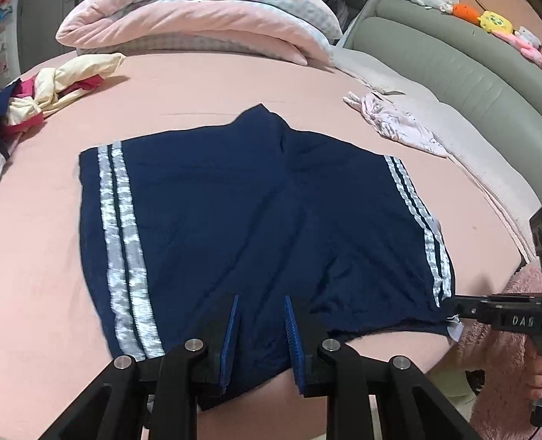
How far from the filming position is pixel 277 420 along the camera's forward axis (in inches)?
3.87

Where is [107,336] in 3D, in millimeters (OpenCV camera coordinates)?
(-91, 64, 97)

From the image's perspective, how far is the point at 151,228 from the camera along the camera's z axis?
155mm

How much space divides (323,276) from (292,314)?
73mm

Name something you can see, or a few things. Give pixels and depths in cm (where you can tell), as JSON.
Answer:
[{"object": "shorts", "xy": [245, 213], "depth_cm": 18.2}, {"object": "pink sheet", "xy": [33, 263]}, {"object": "folded pink blanket", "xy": [194, 17]}]

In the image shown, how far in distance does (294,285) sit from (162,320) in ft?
0.279

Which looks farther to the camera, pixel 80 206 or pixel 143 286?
pixel 80 206

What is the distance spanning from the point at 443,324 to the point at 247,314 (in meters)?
0.176

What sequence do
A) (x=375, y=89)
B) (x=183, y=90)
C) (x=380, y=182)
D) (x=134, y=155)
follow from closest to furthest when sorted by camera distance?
(x=134, y=155) → (x=380, y=182) → (x=183, y=90) → (x=375, y=89)

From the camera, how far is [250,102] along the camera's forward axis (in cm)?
34.9

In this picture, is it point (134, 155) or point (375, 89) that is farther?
point (375, 89)

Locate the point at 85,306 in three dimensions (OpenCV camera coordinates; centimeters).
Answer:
(-11.9, 5.3, 11.1)

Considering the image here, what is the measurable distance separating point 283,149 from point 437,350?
0.254 m

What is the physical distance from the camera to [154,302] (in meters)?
0.120

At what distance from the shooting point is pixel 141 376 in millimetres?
56

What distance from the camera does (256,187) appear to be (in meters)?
0.205

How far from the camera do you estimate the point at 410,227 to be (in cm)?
22.0

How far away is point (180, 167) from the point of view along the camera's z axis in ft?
0.665
